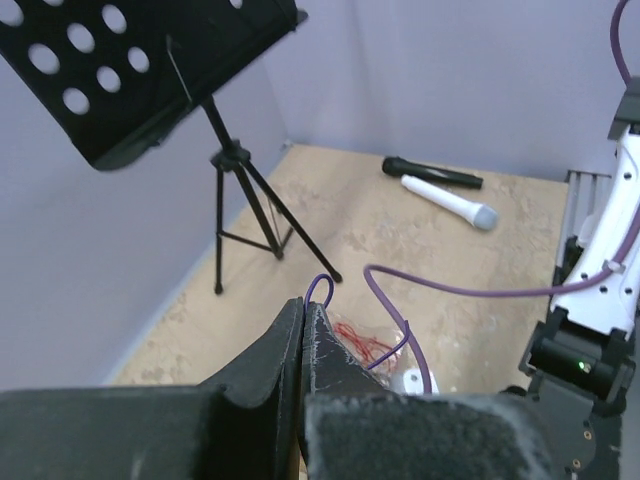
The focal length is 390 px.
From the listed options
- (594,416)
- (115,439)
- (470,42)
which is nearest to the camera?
(115,439)

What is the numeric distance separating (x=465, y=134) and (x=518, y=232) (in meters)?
0.259

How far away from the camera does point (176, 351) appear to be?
76.4cm

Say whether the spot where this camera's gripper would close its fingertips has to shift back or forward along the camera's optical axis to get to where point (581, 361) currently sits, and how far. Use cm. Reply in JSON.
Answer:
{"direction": "forward", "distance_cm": 19.7}

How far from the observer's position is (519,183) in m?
0.861

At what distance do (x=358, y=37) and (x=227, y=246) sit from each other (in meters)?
0.549

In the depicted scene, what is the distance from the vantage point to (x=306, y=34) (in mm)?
884

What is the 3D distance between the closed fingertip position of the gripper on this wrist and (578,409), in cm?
27.1

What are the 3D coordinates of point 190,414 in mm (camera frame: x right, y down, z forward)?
(-11, 14, 32)

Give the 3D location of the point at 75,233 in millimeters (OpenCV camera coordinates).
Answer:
(-440, -17, 677)

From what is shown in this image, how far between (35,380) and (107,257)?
23.7 cm

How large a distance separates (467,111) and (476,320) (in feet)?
1.487

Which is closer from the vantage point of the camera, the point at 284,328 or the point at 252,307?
the point at 284,328

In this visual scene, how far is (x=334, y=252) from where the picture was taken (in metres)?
0.844

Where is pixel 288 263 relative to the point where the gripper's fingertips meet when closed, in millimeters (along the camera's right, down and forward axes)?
(-74, 20, 701)

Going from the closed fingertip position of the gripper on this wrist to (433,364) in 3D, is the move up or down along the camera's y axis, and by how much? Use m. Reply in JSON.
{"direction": "down", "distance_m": 0.177}

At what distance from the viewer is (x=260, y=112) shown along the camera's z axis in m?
1.033

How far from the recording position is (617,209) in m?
0.338

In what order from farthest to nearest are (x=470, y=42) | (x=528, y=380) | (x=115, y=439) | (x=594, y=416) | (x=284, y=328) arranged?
1. (x=470, y=42)
2. (x=528, y=380)
3. (x=594, y=416)
4. (x=284, y=328)
5. (x=115, y=439)

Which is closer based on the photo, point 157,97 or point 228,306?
point 157,97

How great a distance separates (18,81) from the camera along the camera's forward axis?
0.564 metres

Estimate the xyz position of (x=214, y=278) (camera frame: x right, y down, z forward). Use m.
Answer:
(-0.249, 0.078, 0.867)

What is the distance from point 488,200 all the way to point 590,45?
324 mm

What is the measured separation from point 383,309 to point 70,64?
585 millimetres

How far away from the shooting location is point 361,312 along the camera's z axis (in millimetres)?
738

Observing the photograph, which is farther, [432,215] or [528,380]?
[432,215]

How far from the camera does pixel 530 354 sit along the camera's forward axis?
378mm
